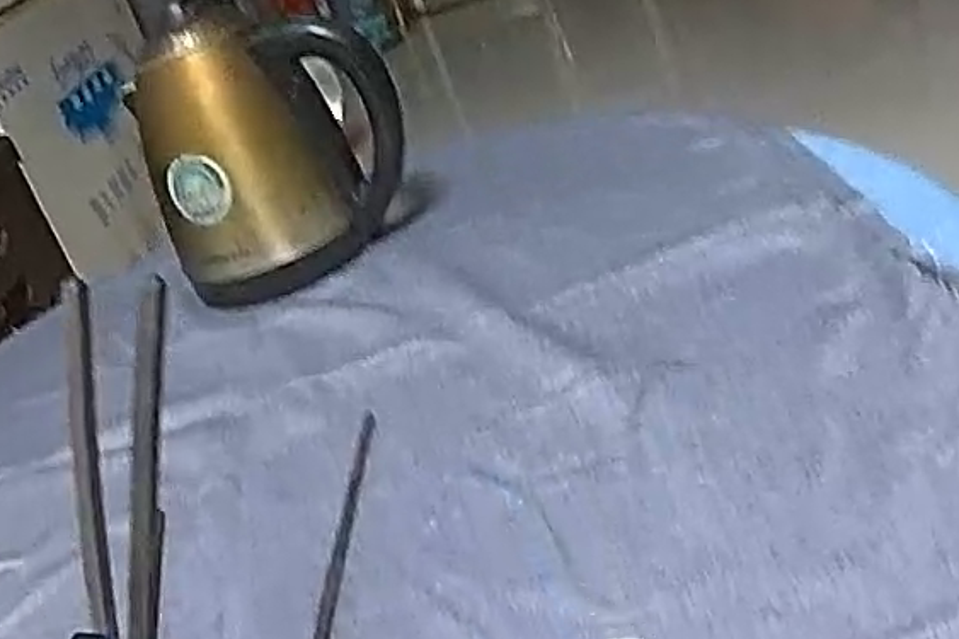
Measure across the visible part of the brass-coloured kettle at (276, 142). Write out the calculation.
Actual size ≈ 20.1 cm
Edges: (243, 20), (313, 280)
Apparent size = √((313 − 243)² + (280 − 20)²) = 269 px
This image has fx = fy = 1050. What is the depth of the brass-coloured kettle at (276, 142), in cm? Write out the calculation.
Depth = focal length × actual size / apparent size = 1050 × 20.1 / 269 = 78.5 cm
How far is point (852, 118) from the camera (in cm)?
209.7
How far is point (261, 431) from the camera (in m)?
0.623
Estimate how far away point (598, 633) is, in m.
0.387
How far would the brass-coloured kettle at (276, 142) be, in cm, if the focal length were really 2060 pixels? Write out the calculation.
Depth = focal length × actual size / apparent size = 2060 × 20.1 / 269 = 153.9 cm
